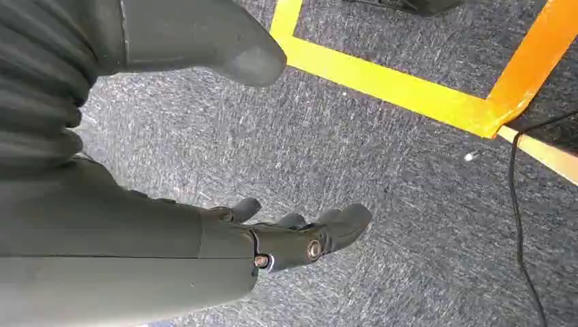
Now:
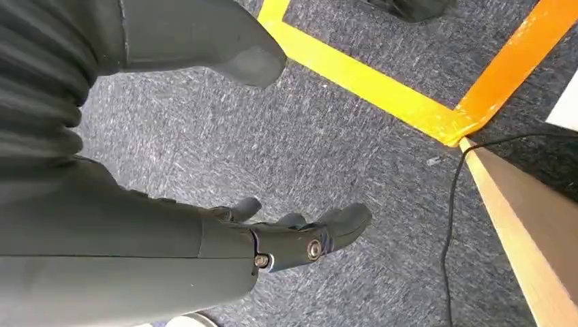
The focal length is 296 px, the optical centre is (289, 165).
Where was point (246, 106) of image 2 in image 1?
[265, 125]
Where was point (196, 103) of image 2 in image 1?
[215, 129]
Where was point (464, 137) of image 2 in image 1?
[503, 126]
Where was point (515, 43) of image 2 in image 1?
[545, 20]
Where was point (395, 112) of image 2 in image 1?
[422, 110]
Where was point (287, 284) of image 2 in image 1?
[327, 306]
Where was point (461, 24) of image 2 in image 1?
[482, 10]
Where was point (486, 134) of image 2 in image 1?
[527, 119]
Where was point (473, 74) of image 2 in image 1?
[502, 59]
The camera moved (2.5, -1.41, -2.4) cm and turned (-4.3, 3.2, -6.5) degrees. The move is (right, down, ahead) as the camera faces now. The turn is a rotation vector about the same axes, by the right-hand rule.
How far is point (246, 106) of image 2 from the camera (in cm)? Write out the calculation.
Same point in image 1: (265, 125)
Lens distortion: small
Corrected for the turn = (265, 125) rotated by (4.3, -3.2, 6.5) degrees = (254, 98)
Shift in x = 254 - 246 = 8 px, too small to triangulate
Estimated depth ~ 79.4 cm
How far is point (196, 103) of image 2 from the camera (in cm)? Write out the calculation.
Same point in image 1: (215, 129)
Lens distortion: small
Corrected for the turn = (215, 129) rotated by (4.3, -3.2, 6.5) degrees = (202, 96)
Shift in y = 96 - 103 = -7 px, too small to triangulate
Estimated depth ~ 86.7 cm
